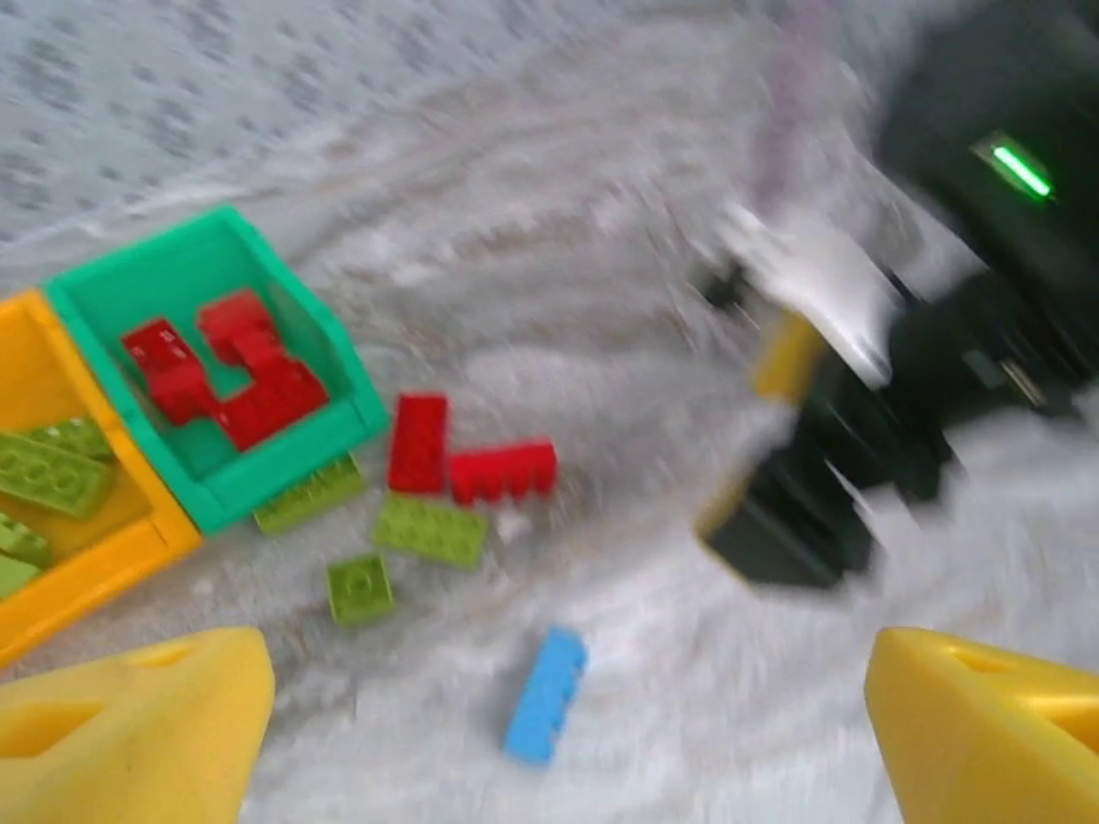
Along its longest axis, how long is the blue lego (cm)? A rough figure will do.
6

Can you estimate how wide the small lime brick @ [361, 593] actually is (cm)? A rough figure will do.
3

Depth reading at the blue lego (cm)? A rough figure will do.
32

